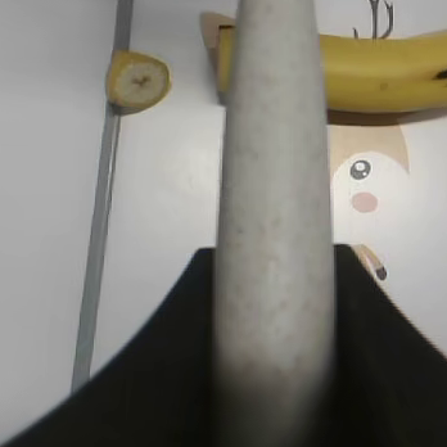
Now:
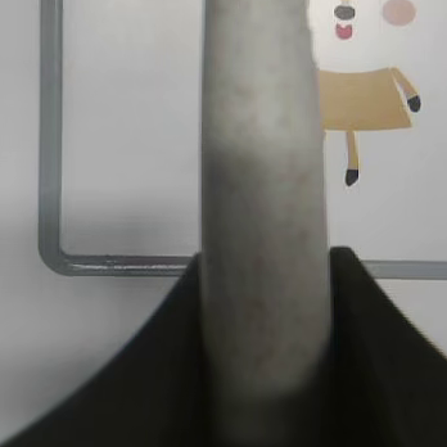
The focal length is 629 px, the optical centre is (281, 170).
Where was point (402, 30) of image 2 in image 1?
[368, 216]
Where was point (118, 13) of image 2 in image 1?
[151, 204]
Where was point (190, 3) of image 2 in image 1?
[205, 196]
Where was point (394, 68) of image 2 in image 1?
[363, 245]
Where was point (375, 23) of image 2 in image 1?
[346, 210]
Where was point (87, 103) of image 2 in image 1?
[122, 271]
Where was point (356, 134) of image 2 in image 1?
hidden
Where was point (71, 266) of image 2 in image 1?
hidden
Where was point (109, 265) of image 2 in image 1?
hidden
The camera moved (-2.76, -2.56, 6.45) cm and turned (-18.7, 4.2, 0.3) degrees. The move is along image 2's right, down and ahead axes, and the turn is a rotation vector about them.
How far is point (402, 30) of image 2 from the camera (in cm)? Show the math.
In image 1: (368, 216)
Lens distortion: small
Without the rotation = (368, 216) rotated by (18.7, -4.2, -0.3) degrees = (323, 7)
Shift in x = 323 − 402 = -79 px
Pixels from centre = 323 − 281 = 42 px
Depth = (focal length × move right − pixels from centre × move ahead) / shift = (629 × (-2.76) − 42 × 6.45) / (-79) = (-1736.04 − 270.9) / (-79) = -2006.94 / (-79) = 25.4 cm
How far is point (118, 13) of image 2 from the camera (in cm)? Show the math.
In image 1: (151, 204)
Lens distortion: small
Without the rotation = (151, 204) rotated by (18.7, -4.2, -0.3) degrees = (96, -6)
Shift in x = 96 − 118 = -22 px
Pixels from centre = 96 − 281 = -185 px
Depth = (focal length × move right − pixels from centre × move ahead) / shift = (629 × (-2.76) − (-185) × 6.45) / (-22) = (-1736.04 − (-1193.25)) / (-22) = -542.79 / (-22) = 24.7 cm
